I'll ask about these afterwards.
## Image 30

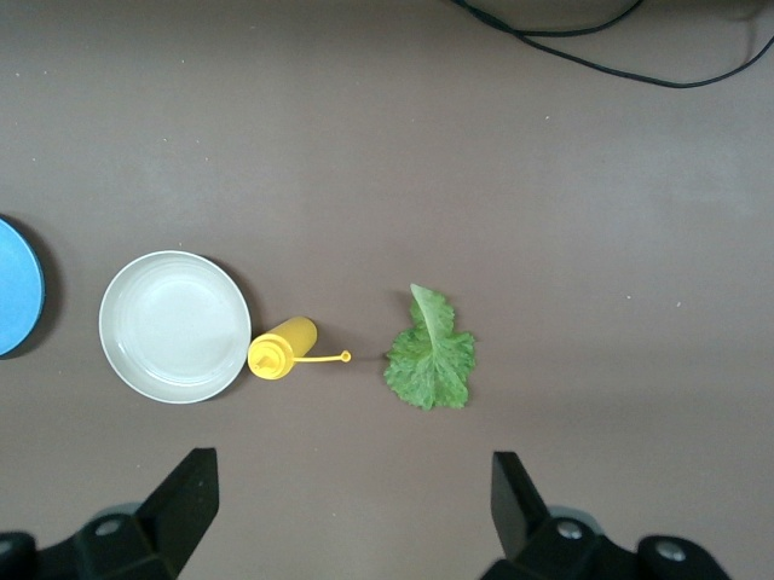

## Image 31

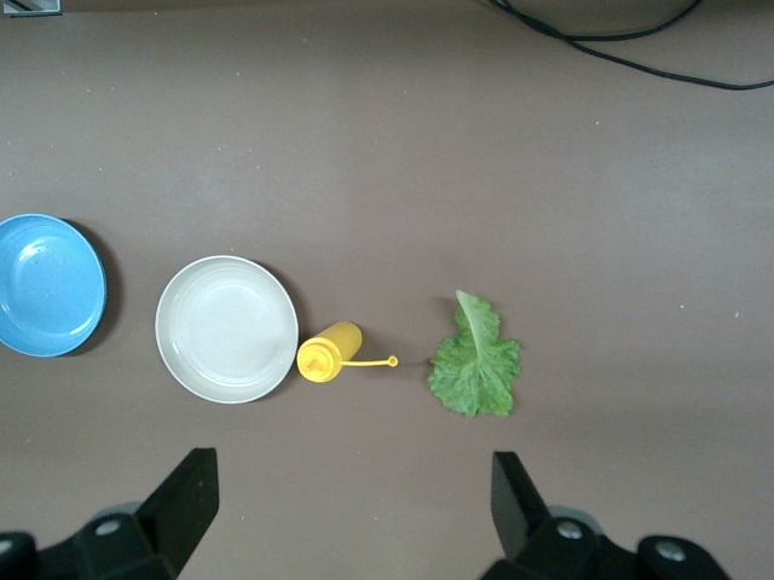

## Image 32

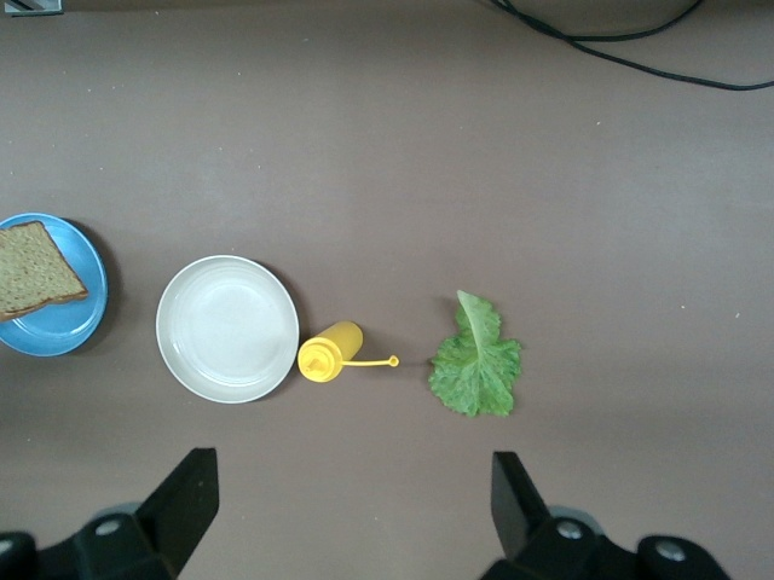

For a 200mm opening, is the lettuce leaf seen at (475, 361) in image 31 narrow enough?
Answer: yes
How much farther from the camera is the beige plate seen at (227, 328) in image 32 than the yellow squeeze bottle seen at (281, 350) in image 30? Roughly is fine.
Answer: 172mm
